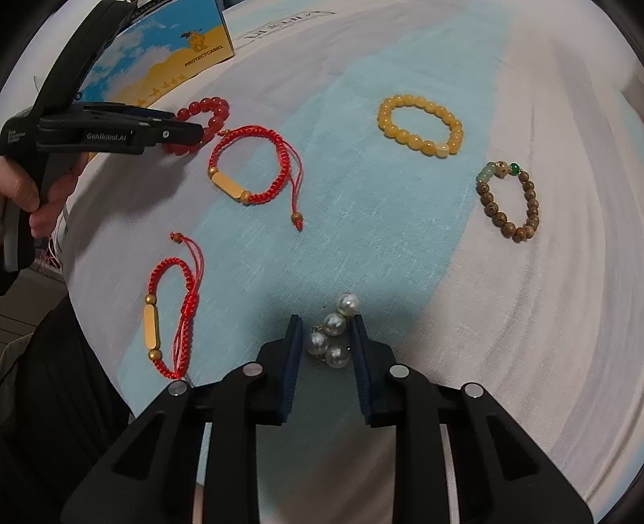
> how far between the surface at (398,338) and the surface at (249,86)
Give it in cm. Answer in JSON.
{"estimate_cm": 25.1}
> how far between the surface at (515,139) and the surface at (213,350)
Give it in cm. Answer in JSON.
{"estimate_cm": 27.9}
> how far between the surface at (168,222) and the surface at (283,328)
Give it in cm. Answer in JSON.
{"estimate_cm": 11.2}
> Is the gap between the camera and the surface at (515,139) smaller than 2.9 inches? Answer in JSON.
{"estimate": false}
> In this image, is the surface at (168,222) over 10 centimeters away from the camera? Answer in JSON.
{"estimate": true}
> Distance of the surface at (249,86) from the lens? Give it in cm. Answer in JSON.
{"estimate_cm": 19.1}
